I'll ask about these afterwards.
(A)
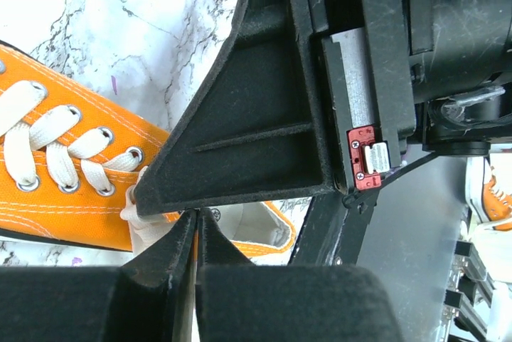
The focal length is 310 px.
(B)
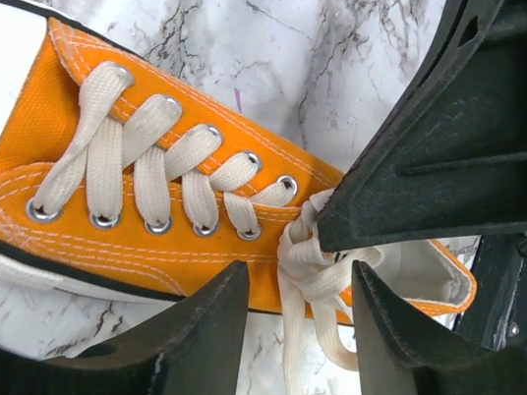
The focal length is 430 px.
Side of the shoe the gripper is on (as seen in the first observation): right
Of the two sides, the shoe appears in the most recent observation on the left.
